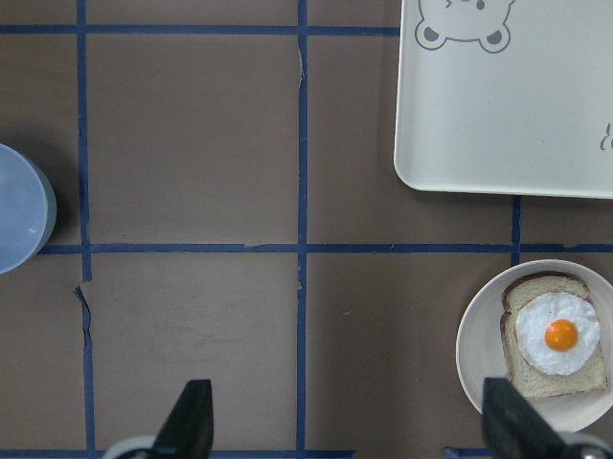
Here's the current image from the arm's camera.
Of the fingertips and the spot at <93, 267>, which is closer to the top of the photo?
The spot at <93, 267>.
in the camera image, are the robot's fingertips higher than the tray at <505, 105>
No.
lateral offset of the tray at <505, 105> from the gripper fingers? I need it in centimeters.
Right 20.0 cm.
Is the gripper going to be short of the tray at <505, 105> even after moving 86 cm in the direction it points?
No.
